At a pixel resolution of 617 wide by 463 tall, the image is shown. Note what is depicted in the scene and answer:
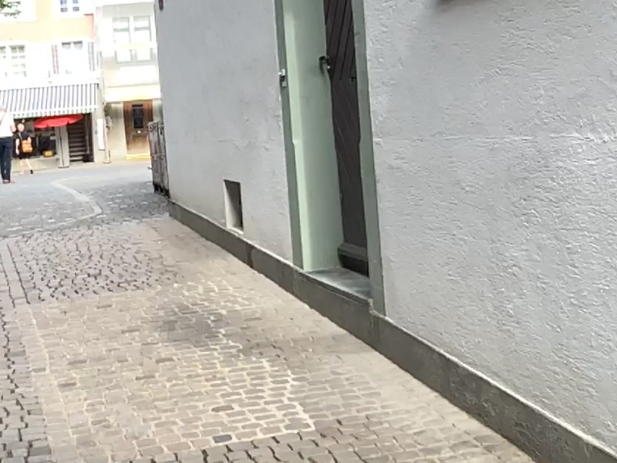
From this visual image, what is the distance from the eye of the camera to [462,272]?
5101 mm

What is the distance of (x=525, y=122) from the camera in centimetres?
435

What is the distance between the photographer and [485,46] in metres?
4.63

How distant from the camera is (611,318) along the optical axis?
390 centimetres

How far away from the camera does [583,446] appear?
4.16 metres
